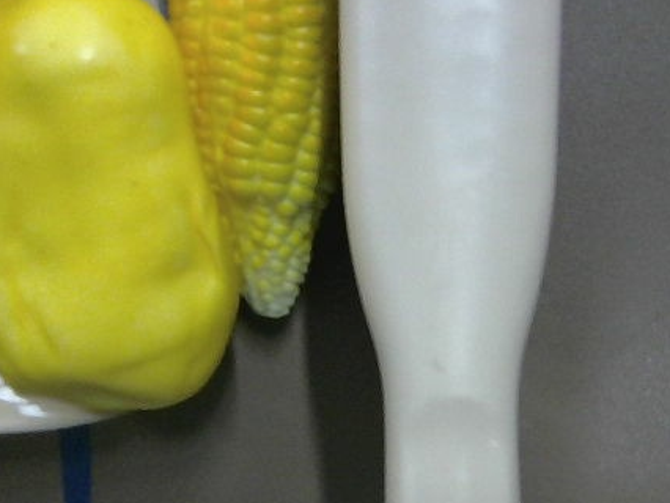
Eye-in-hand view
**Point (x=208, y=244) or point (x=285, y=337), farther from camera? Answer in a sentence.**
Point (x=285, y=337) is farther.

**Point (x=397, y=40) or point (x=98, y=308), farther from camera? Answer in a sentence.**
Point (x=98, y=308) is farther.

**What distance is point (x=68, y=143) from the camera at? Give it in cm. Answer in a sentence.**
It's roughly 15.6 cm from the lens.

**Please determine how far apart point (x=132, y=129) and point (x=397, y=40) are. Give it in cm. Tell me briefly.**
Straight line: 6.3 cm.

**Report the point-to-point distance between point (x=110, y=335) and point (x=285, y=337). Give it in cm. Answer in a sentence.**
They're about 5.5 cm apart.

